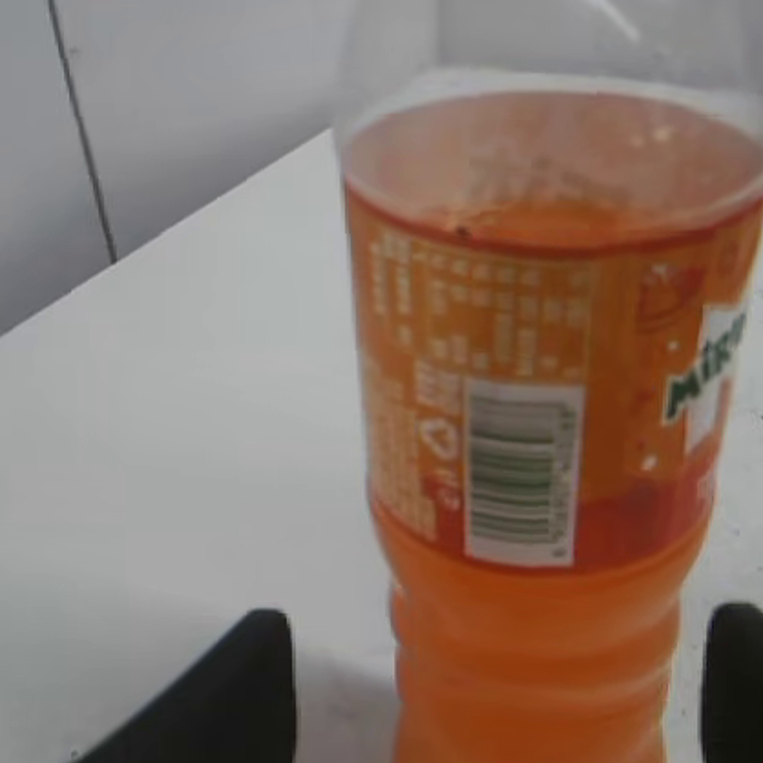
On a centred gripper, which side is a bumper pad against the bottle located at (499, 470) least needed, right or left?
=> Left.
A vertical line starts at the photo's centre and slides sideways. To reach a side edge without ever crossing the bottle located at (499, 470), which way should it slide, right or left?
=> Left.
